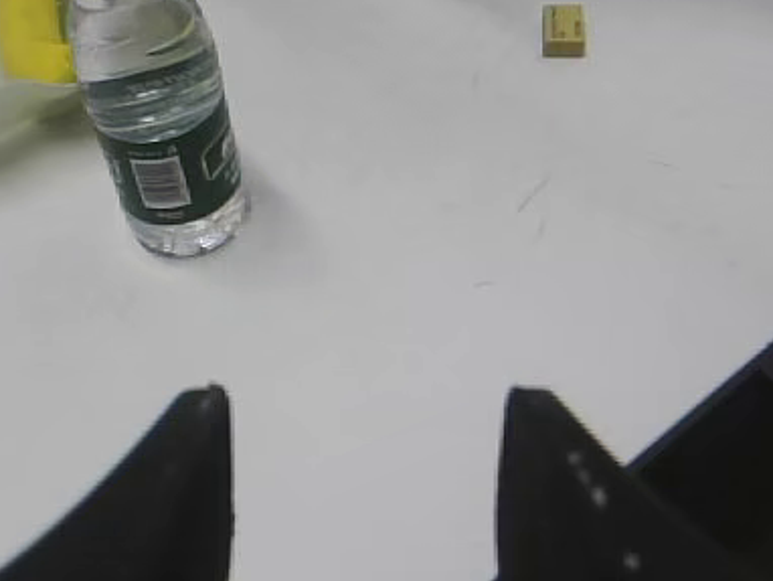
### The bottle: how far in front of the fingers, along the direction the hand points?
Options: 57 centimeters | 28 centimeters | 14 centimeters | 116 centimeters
28 centimeters

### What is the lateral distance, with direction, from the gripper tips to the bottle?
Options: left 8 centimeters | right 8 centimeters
left 8 centimeters

